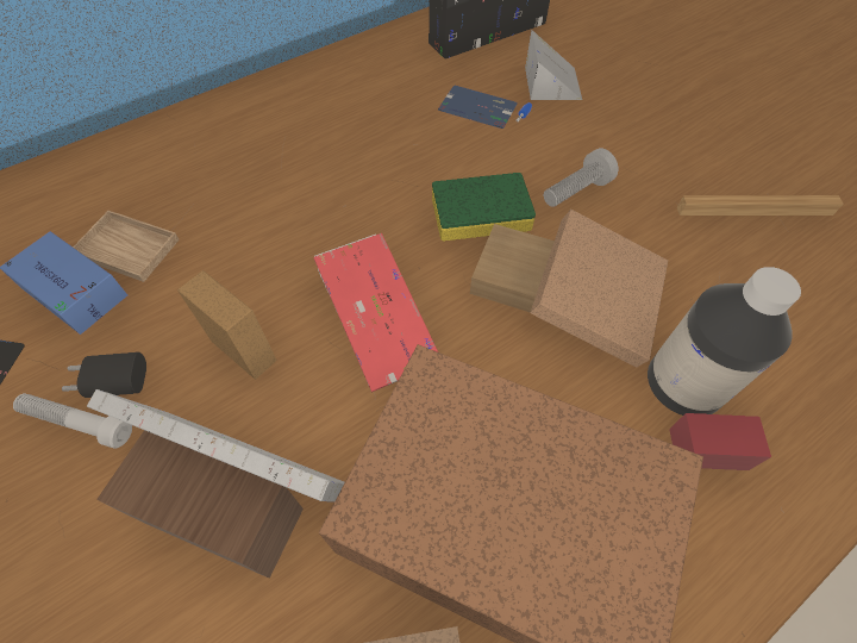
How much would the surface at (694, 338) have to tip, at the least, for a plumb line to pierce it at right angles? about 90°
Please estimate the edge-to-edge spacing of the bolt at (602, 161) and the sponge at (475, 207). about 1.8 centimeters
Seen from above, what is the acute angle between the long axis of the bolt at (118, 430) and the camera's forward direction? about 74°
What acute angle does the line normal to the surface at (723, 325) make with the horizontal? about 36°
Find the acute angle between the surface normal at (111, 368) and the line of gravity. about 0°
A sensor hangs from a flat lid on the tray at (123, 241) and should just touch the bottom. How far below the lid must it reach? about 0.9 centimeters
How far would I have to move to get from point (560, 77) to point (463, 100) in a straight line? about 11.9 centimeters
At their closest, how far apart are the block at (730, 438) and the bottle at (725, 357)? about 1.1 centimeters
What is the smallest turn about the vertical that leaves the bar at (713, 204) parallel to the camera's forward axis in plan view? about 89°
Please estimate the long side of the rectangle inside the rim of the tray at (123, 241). about 7.9 centimeters
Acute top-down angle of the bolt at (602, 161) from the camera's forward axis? about 52°
